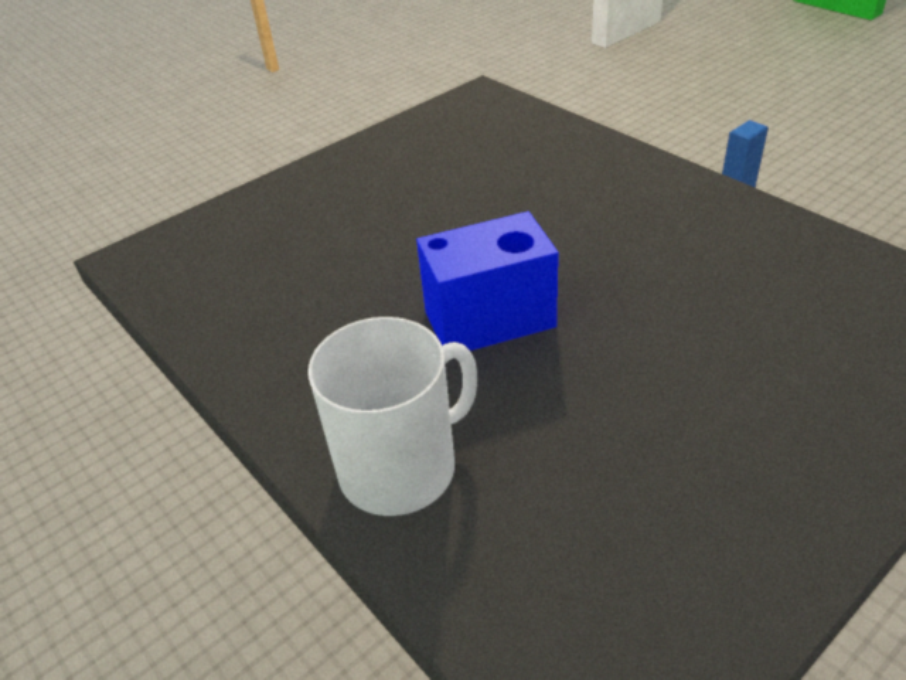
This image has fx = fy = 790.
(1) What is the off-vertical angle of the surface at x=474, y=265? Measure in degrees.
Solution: 88 degrees.
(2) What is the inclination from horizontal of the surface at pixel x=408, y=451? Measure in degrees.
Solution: 90 degrees.
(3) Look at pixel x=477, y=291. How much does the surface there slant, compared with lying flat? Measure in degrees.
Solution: 90 degrees.
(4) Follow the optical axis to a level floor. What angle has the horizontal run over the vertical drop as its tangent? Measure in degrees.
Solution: 47 degrees.
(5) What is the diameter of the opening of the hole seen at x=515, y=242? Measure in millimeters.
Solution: 30 mm.
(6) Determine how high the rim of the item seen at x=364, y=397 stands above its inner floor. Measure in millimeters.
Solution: 102 mm.
